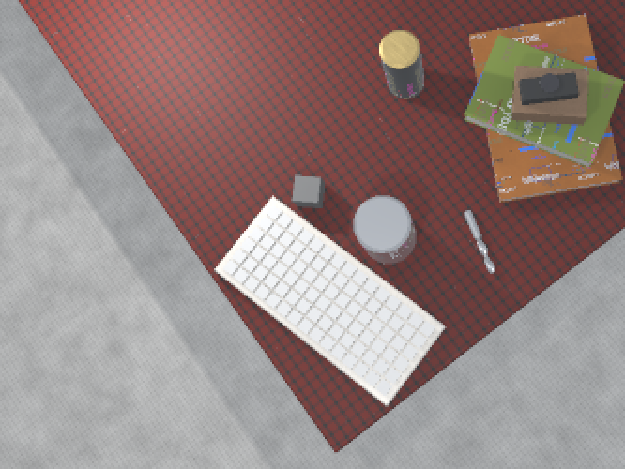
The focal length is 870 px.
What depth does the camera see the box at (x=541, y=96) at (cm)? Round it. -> 110 cm
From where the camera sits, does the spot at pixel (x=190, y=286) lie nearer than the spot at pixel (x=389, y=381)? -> no
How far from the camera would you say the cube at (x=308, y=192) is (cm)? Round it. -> 120 cm
